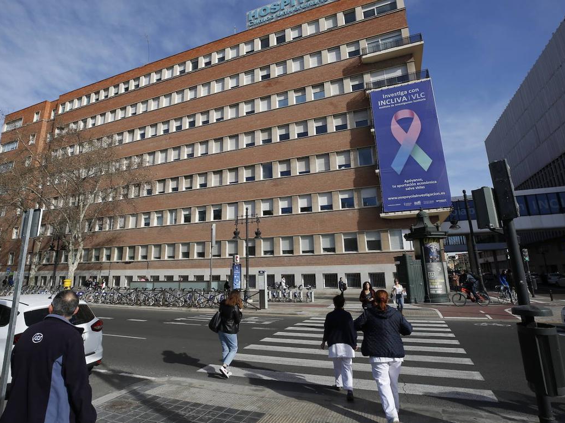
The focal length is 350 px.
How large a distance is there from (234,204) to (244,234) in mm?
3356

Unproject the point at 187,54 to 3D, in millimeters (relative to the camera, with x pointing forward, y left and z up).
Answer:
(42044, 11445, 18955)

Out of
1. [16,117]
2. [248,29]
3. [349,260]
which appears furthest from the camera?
[16,117]

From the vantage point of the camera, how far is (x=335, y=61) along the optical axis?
1341 inches

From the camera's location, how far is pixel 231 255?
33521 mm

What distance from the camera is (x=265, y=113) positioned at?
3555cm

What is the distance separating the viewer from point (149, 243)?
122 feet

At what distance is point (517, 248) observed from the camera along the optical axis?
4.89m

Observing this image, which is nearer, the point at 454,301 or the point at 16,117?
the point at 454,301

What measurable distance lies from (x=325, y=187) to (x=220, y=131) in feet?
44.0

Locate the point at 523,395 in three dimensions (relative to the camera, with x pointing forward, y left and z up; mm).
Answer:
(6678, -4348, -3341)

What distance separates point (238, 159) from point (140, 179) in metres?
10.2

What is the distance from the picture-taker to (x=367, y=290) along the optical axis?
12264 mm

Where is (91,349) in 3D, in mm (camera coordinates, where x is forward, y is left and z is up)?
(7371, 4105, -2971)

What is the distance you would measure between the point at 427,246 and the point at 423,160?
9.75 metres

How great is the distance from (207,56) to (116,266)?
26196 mm

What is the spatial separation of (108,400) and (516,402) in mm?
7141

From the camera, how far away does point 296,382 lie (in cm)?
732

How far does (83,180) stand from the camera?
30.4 metres

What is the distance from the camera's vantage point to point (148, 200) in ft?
126

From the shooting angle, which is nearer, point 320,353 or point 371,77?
point 320,353

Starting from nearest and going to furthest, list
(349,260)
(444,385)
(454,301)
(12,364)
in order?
(12,364)
(444,385)
(454,301)
(349,260)

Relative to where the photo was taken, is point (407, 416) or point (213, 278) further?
point (213, 278)
